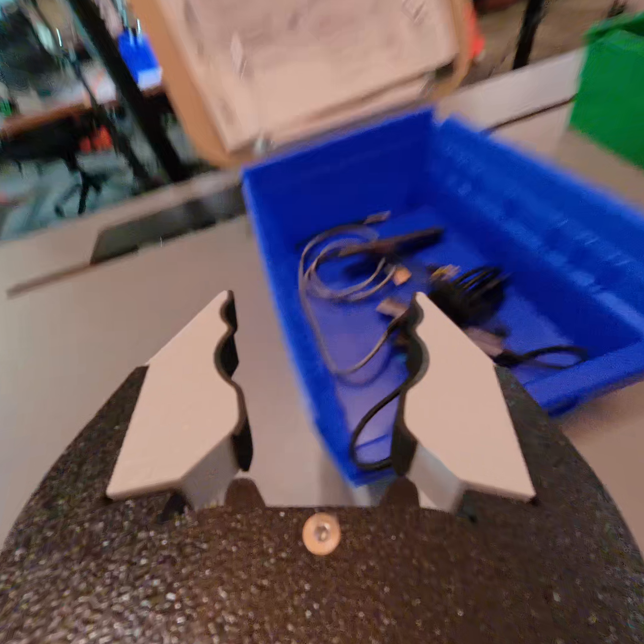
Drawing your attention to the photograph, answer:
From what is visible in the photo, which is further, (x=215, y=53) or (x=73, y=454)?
(x=215, y=53)

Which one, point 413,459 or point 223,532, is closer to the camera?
point 223,532

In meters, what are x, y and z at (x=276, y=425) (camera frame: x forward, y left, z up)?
(0.242, 0.036, -0.083)

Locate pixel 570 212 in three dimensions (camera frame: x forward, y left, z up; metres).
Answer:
(0.206, -0.168, 0.074)

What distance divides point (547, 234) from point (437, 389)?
0.215 m

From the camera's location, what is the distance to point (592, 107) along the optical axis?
0.384 metres

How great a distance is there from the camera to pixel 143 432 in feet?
0.231

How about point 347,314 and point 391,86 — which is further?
point 391,86

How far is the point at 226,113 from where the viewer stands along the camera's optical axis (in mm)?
325

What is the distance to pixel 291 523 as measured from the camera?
0.051 meters

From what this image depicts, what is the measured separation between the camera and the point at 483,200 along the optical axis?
0.280 metres

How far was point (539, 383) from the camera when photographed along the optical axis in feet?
0.564

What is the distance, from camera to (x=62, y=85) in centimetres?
140.2

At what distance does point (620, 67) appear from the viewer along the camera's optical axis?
0.333 metres

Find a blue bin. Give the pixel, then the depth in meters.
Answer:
[543, 235], 0.230 meters

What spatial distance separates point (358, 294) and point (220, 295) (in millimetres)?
203

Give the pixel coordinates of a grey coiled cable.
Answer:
(338, 271)

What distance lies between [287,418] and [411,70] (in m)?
0.394

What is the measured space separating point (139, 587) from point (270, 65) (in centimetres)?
41.2
